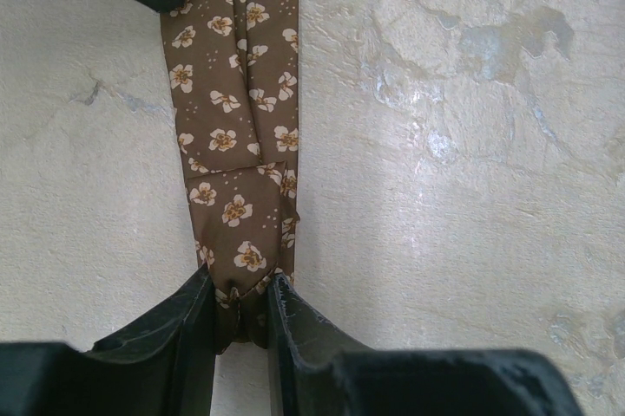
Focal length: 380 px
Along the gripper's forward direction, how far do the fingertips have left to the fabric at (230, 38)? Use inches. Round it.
Something like 3 inches.
